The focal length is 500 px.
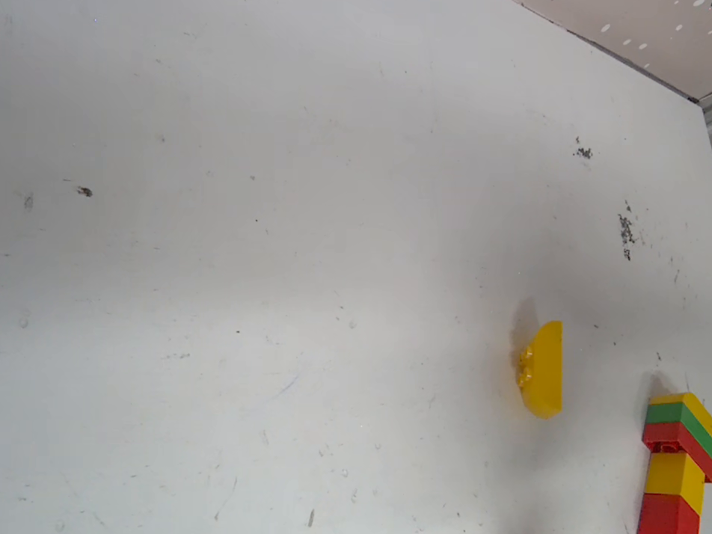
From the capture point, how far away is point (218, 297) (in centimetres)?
27.0

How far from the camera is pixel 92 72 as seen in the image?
0.269 meters

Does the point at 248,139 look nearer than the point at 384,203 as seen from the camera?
Yes

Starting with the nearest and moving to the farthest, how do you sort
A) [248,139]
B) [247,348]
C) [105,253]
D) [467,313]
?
[105,253] → [247,348] → [248,139] → [467,313]

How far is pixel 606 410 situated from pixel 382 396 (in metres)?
0.240

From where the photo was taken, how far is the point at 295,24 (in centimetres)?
35.5

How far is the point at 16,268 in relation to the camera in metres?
0.225

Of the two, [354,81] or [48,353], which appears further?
[354,81]

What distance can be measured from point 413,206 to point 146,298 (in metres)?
0.194

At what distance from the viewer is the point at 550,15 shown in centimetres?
58.7

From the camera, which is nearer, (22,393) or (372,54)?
(22,393)

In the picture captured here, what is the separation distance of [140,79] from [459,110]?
25.2 centimetres

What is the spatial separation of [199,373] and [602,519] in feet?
1.112

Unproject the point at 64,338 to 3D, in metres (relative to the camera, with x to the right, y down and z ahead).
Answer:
(-0.130, 0.031, 0.227)

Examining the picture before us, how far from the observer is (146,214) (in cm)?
26.3

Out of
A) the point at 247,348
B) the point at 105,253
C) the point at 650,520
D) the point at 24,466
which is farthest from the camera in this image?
the point at 650,520

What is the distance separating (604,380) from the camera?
43.9 centimetres

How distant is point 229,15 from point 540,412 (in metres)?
0.327

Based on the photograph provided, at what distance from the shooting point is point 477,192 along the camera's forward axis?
1.352ft

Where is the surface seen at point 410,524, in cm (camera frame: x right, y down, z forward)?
(3.3, 14.6, 29.3)

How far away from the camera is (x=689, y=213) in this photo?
0.630m

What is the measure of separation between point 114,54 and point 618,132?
0.521m

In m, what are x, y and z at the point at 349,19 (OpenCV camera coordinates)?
(-0.004, -0.168, 0.386)
